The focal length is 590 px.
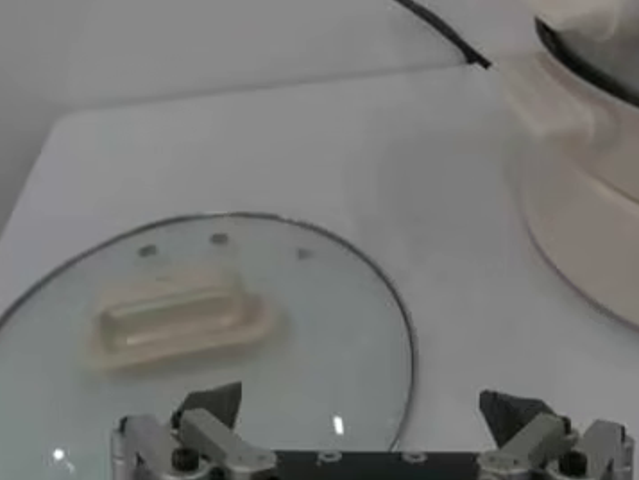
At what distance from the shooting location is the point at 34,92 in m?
0.609

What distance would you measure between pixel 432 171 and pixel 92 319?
306 mm

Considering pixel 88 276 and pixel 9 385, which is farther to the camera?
pixel 88 276

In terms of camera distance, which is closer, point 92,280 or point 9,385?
point 9,385

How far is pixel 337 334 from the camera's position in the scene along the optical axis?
0.366m

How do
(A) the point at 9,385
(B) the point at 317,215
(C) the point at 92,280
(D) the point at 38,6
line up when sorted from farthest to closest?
(D) the point at 38,6
(B) the point at 317,215
(C) the point at 92,280
(A) the point at 9,385

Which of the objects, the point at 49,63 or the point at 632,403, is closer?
the point at 632,403

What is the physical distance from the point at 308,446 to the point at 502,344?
0.137 metres

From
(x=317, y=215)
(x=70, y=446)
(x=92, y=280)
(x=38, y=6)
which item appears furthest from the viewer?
(x=38, y=6)

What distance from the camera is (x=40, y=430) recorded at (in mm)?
324

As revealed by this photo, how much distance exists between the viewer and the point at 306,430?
31.7 centimetres

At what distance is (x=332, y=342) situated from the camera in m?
0.360

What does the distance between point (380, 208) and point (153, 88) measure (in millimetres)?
301

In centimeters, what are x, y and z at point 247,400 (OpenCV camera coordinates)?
(-4.1, 9.1, 33.3)

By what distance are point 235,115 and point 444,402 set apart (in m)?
0.380

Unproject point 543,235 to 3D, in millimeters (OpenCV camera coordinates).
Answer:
(156, -3, 409)

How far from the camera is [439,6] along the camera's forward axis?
617 mm

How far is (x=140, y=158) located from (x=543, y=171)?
0.354 meters

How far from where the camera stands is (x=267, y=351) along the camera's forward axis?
357mm

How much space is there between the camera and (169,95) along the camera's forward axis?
635 mm

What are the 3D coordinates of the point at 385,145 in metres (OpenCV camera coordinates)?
(0.061, -0.086, 0.547)

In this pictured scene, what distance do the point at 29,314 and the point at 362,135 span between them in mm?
324

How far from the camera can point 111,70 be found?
60.8cm
